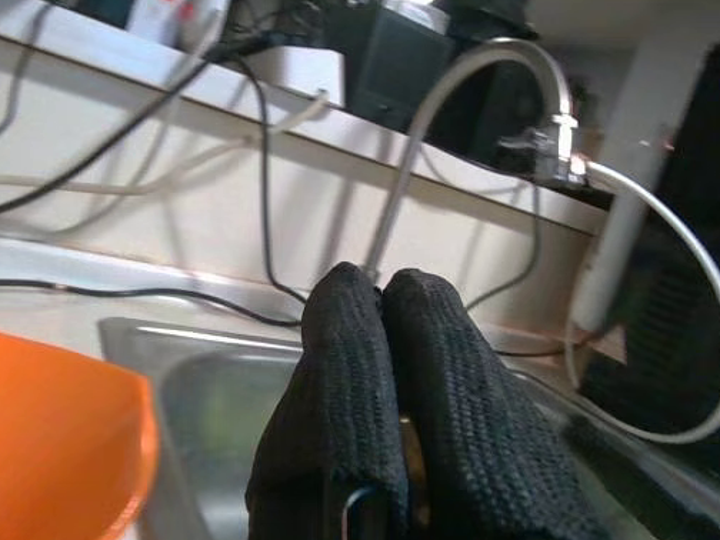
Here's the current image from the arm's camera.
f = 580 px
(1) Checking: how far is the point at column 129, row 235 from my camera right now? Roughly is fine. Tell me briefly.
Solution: The estimated depth of the point at column 129, row 235 from the camera is 56 cm.
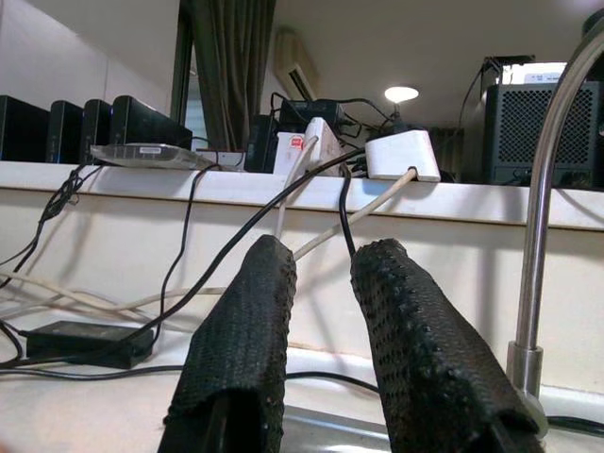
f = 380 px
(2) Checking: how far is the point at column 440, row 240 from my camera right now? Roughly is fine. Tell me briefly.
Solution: The estimated depth of the point at column 440, row 240 from the camera is 42 cm.
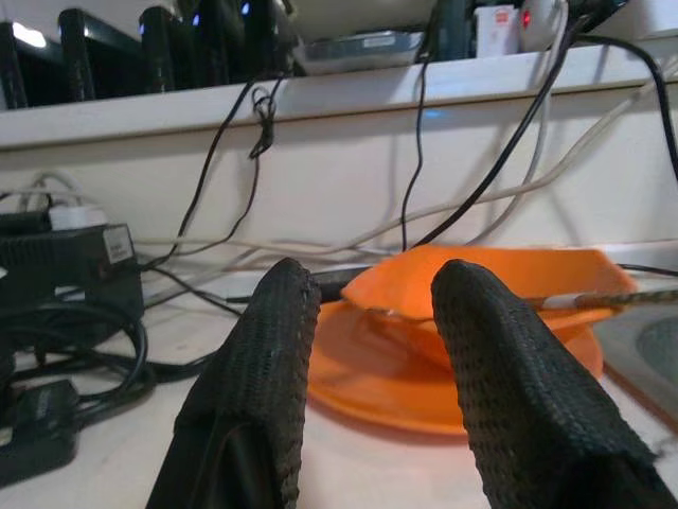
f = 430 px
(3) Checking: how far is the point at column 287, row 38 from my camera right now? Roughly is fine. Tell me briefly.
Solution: The estimated depth of the point at column 287, row 38 from the camera is 50 cm.
